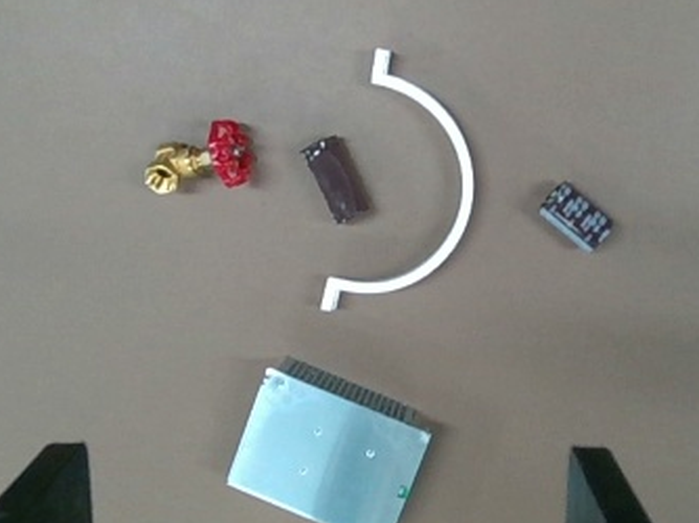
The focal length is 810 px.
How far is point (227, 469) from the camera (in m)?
0.652
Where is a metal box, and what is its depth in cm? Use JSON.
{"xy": [327, 455], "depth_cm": 60.1}
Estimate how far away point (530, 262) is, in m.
0.609
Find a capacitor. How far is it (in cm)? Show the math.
Location: (335, 183)
Edge pixels: (319, 139), (359, 219)
Size in pixels = sqrt((359 - 319)^2 + (219 - 139)^2) = 89 px
Physical size ≈ 6.6 cm
Distance = focal length * physical size / size in pixels = 810 * 6.6 / 89 = 60.1 cm
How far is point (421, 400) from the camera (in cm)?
62.8
